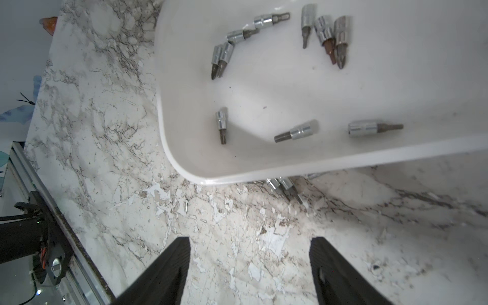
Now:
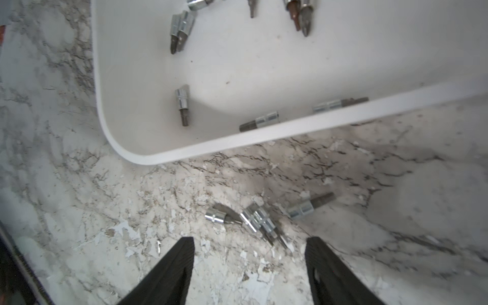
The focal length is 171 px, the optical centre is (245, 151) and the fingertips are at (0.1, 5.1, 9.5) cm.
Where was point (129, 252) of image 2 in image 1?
[159, 210]
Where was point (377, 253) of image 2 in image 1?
[382, 208]
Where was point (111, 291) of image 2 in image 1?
[141, 245]
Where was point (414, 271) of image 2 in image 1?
[416, 223]
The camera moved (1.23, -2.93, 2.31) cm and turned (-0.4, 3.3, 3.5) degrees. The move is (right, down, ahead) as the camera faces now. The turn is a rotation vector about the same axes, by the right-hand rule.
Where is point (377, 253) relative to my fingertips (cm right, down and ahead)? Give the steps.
Same point in image 1: (382, 208)
Lens distortion: small
With the camera's turn undone = (382, 208) rotated by (0.4, -3.3, -3.5) degrees = (369, 196)
Shift in y = 196 - 253 = -57 px
Pixels from centre = 196 - 151 = 45 px
Depth = (focal length × move down - pixels from centre × move ahead) / shift = (171 × (-2.93) - 45 × 2.31) / (-57) = (-501.03 - 103.95) / (-57) = -604.98 / (-57) = 10.6 cm
Right of the camera ≈ 8.2 cm
Down from the camera ≈ 5.9 cm
Offset = (right, down, depth) - fingertips = (8.2, 5.9, 10.6) - (0.1, 5.1, 9.5) = (8.1, 0.8, 1.1) cm
Would the fingertips close on that exact spot? no
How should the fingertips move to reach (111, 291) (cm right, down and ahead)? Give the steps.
Same point in image 1: (141, 245)
Lens distortion: small
With the camera's turn undone = (141, 245) rotated by (0.4, -3.3, -3.5) degrees = (134, 254)
Shift in y = 254 - 291 = -37 px
Pixels from centre = 254 - 151 = 103 px
Depth = (focal length × move down - pixels from centre × move ahead) / shift = (171 × (-2.93) - 103 × 2.31) / (-37) = (-501.03 - 237.93) / (-37) = -738.96 / (-37) = 20.0 cm
Right of the camera ≈ -15.7 cm
Down from the camera ≈ 15.4 cm
Offset = (right, down, depth) - fingertips = (-15.7, 15.4, 20.0) - (0.1, 5.1, 9.5) = (-15.8, 10.3, 10.5) cm
Would the fingertips close on that exact spot? no
